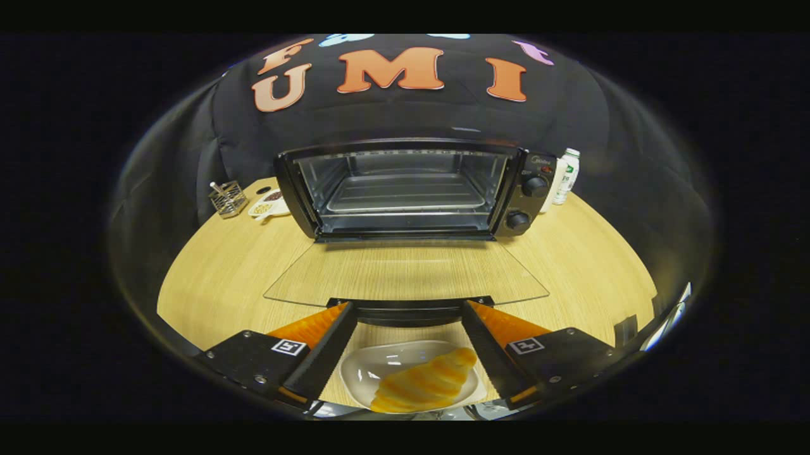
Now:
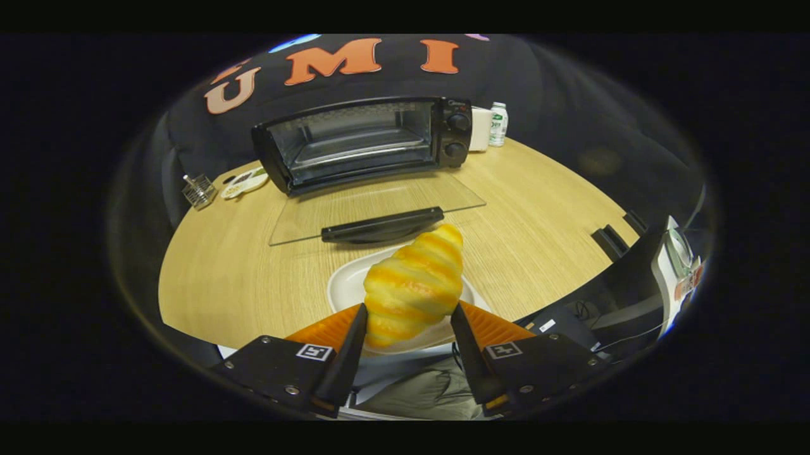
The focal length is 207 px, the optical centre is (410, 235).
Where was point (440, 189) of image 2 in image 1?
[487, 268]
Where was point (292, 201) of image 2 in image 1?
[318, 247]
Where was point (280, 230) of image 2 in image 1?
[296, 286]
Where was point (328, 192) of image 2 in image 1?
[360, 246]
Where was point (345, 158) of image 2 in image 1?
[385, 215]
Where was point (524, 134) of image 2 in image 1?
[578, 186]
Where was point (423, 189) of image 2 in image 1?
[467, 266]
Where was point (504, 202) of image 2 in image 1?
[552, 294]
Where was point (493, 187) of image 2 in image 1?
[546, 271]
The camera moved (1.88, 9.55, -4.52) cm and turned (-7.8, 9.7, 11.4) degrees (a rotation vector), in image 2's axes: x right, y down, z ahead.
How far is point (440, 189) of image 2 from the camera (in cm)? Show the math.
In image 1: (487, 268)
Lens distortion: too large to triangulate
Estimated depth ≈ 36.9 cm
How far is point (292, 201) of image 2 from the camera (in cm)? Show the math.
In image 1: (318, 247)
Lens distortion: too large to triangulate
Estimated depth ≈ 36.8 cm
